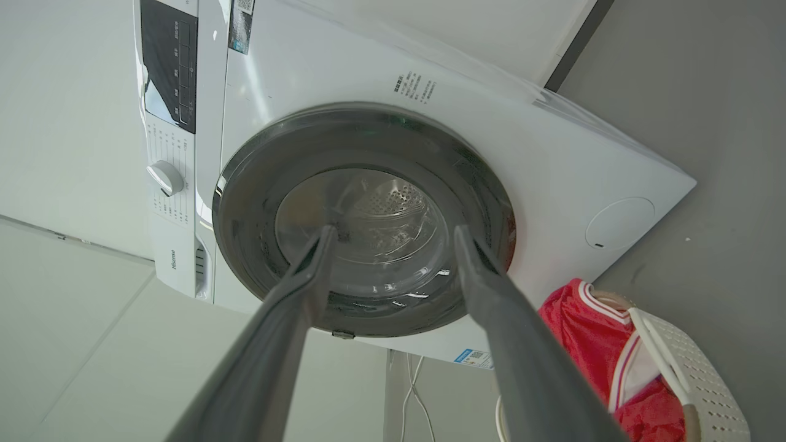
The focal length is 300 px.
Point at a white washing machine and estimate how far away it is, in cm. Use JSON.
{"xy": [336, 123], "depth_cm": 37.0}
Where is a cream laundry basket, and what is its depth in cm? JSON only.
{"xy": [716, 424], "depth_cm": 29.8}
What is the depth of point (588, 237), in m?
0.521
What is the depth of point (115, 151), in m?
1.202
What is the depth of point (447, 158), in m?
0.397
